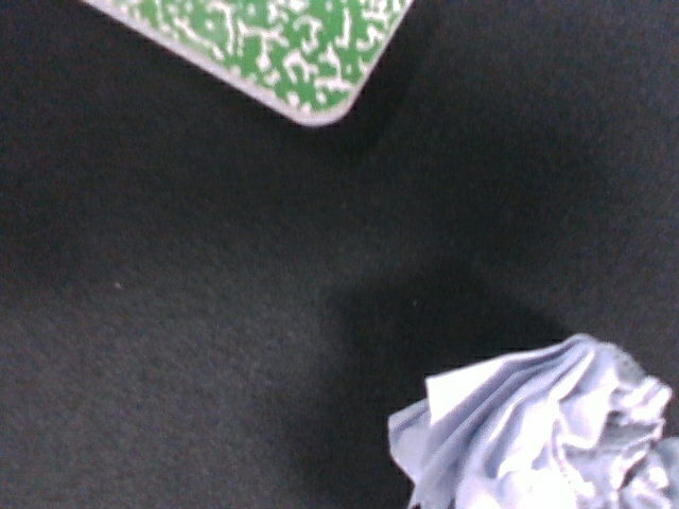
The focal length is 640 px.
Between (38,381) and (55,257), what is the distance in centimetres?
2.8

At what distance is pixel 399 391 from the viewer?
144 mm

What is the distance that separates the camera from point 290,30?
0.14 meters

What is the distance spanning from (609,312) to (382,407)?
0.05 m

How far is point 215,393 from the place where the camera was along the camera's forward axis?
14.5 centimetres

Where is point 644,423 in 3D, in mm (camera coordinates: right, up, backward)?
(51, -28, -110)

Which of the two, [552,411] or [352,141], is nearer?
[552,411]

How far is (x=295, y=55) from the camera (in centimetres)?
13.6

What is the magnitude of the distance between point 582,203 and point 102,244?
10.8 cm

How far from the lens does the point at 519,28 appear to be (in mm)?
144

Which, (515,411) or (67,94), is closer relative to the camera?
(515,411)

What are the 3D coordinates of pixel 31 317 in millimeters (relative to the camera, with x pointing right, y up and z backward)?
(-70, -14, -146)

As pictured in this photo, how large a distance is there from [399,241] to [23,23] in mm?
98

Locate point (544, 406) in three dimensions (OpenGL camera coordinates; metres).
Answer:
(0.031, -0.023, -0.100)

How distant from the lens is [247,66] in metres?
0.14

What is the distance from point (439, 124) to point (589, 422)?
0.07 m

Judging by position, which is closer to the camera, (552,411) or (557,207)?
(552,411)

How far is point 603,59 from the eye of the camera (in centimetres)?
14.4

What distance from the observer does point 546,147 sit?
0.14m

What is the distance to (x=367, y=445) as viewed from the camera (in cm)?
14.4

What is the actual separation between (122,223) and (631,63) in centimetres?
11.9
